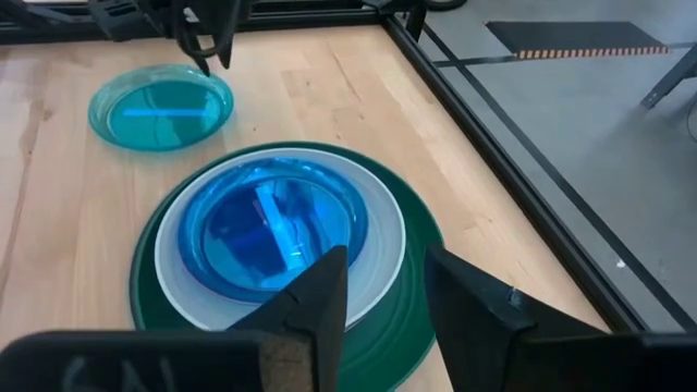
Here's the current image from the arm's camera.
tool tip to the green plate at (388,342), distance please
(in inches) Roughly is fine.
Answer: 7 inches.
